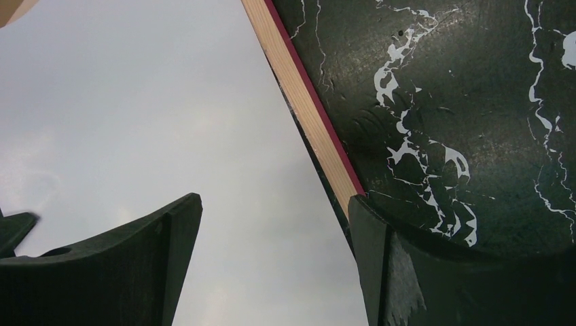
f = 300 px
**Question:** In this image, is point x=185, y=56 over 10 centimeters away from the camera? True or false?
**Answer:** True.

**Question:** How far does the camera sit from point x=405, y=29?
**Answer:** Along the camera's viewing axis, point x=405, y=29 is 19.9 centimeters out.

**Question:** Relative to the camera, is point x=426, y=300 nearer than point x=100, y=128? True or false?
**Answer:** True.

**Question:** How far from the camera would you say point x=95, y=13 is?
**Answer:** Point x=95, y=13 appears at a camera distance of 27.9 centimeters.

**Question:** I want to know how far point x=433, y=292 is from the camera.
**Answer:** Point x=433, y=292 is at a depth of 6.5 centimeters.

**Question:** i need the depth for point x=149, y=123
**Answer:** Along the camera's viewing axis, point x=149, y=123 is 29.8 centimeters out.

